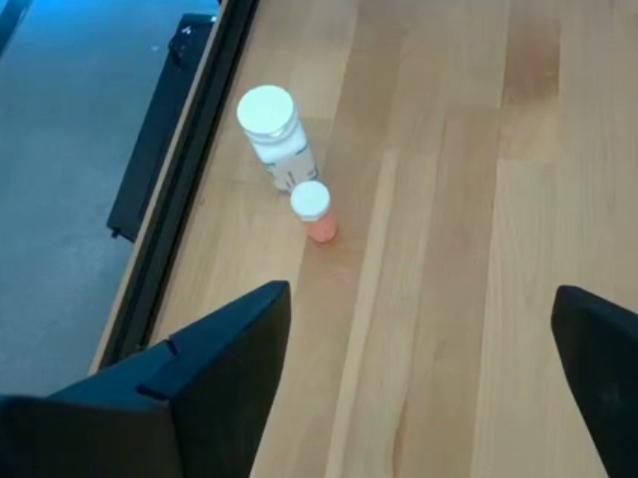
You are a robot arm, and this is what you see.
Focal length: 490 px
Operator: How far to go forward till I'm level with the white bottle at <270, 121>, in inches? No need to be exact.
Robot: 9
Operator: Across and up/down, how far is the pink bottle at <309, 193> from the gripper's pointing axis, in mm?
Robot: left 58, then down 39
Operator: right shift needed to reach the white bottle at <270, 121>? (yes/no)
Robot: no
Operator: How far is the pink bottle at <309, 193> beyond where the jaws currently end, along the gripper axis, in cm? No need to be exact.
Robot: 22
